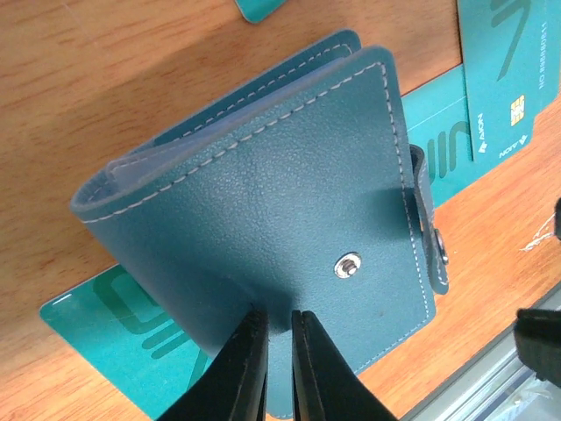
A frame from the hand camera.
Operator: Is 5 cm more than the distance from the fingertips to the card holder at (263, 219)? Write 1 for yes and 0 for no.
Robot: 1
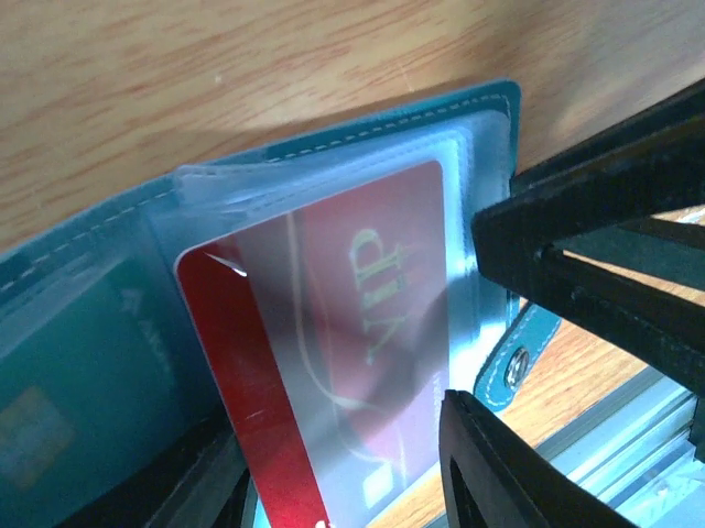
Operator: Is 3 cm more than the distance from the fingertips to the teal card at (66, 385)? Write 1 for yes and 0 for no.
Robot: 0
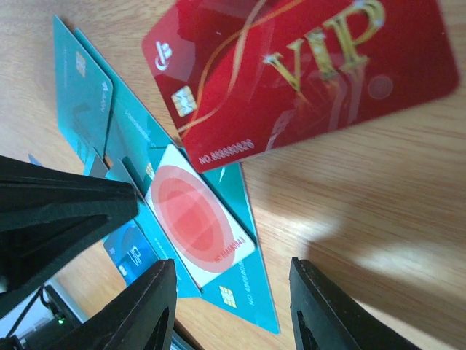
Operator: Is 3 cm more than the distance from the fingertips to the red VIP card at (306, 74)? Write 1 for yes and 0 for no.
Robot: 0
